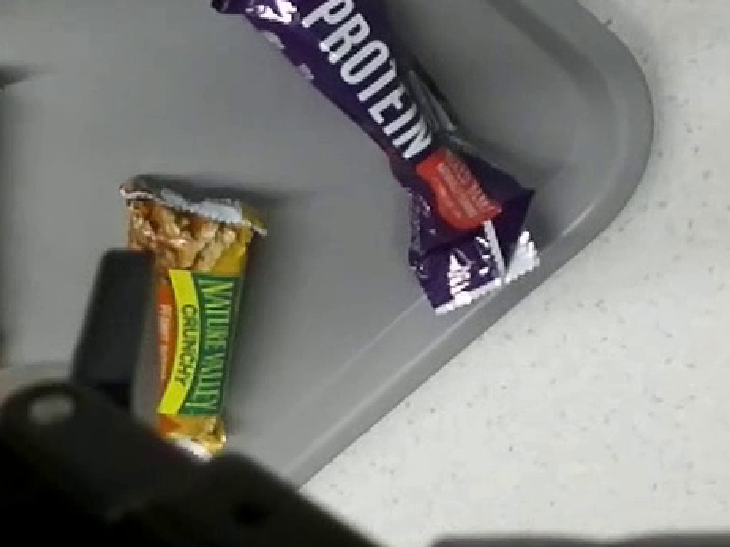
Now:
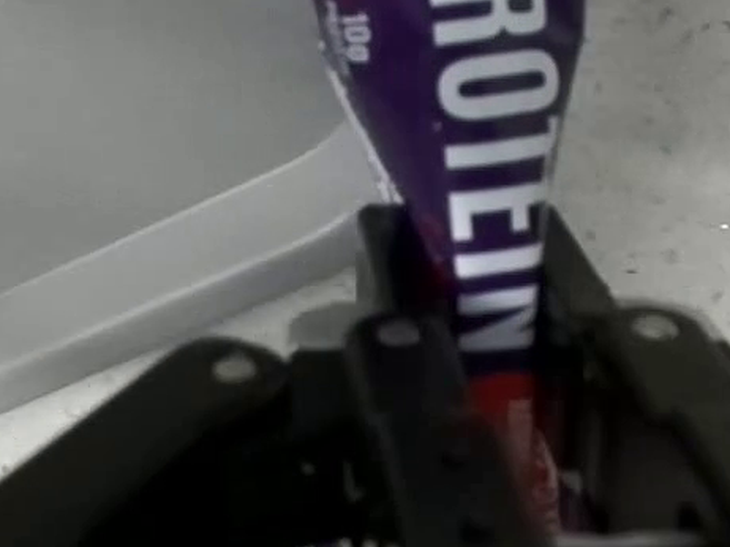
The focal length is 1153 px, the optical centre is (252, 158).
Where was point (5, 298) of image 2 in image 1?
[409, 311]
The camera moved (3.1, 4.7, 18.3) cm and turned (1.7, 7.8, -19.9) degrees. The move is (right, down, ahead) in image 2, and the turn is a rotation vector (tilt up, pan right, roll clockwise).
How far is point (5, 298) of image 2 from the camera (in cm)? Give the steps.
Same point in image 1: (409, 311)
Lens distortion: small
Corrected for the turn = (409, 311) rotated by (-1.7, -7.8, 19.9) degrees = (187, 362)
Shift in x = 187 - 5 = 182 px
Pixels from centre = 187 - 252 = -65 px
Depth = (focal length * move right - pixels from centre * move ahead) / shift = (1153 * 3.1 - (-65) * 18.3) / 182 = (3574.3 - (-1189.5)) / 182 = 4763.8 / 182 = 26.2 cm
